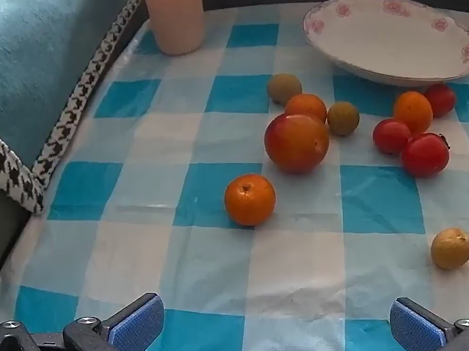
Q: In the camera image, which one lacks the other on its left side: the small orange at (250, 195) or the small yellow fruit at (451, 244)?
A) the small yellow fruit B) the small orange
A: B)
Q: For an observer opposite the camera and looking at it, does the small orange at (250, 195) appear to the right of the small yellow fruit at (451, 244)?
A) yes B) no
A: A)
Q: Would a gripper starting at the right edge of the image have more or less risk of hitting the flowered plate at (389, 40) than one at the left edge?
A) more B) less
A: A)
